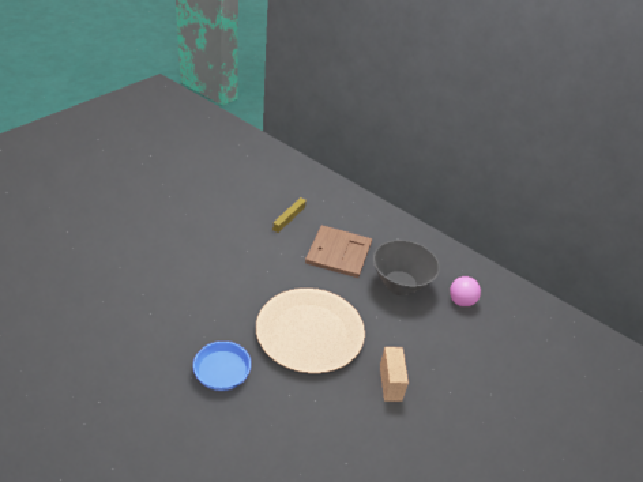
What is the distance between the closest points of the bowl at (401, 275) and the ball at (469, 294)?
approx. 30 millimeters
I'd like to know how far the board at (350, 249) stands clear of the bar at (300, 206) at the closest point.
approx. 50 millimeters
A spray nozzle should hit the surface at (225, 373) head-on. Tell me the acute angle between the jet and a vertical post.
approx. 0 deg
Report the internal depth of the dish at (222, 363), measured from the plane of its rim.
approx. 12 millimeters
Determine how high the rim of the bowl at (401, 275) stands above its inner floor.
approx. 41 millimeters
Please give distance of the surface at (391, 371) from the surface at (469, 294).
approx. 192 millimeters
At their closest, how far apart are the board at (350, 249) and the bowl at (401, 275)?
approx. 31 millimeters
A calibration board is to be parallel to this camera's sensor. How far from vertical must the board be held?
approx. 41 deg
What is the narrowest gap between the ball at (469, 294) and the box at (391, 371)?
approx. 144 millimeters
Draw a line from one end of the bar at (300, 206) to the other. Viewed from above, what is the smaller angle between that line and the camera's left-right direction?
approx. 59 deg
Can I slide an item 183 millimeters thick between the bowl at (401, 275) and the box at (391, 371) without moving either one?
no
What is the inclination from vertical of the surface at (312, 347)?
approx. 90 deg
